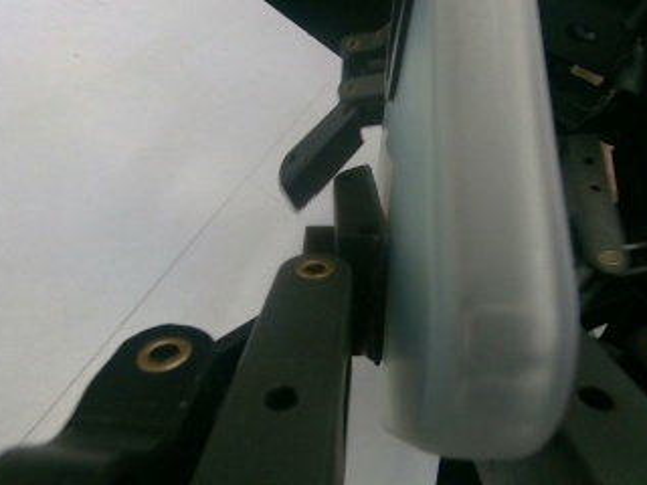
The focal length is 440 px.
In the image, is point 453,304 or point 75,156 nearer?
point 453,304

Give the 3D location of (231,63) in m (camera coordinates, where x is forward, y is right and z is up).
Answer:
(0.393, -0.081, 0.158)

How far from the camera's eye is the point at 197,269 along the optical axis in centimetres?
26.5

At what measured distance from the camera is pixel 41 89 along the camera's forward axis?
0.28m

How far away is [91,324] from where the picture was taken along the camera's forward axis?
0.727 ft

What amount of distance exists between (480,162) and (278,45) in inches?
17.18

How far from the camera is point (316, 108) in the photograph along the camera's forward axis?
41.8 cm

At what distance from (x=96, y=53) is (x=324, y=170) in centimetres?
24.5

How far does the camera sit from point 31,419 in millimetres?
190

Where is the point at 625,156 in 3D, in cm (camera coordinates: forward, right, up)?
(14.7, 10.6, 3.0)

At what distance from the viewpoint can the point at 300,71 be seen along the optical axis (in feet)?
1.44

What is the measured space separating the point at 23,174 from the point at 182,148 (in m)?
0.10

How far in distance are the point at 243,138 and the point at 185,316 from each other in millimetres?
159

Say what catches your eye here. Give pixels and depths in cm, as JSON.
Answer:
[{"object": "case", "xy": [472, 231], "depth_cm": 5.6}]

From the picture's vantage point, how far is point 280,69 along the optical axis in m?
0.42

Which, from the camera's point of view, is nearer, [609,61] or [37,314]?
[609,61]

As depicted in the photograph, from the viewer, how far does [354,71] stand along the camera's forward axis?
182 millimetres

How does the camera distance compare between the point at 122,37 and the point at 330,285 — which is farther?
the point at 122,37
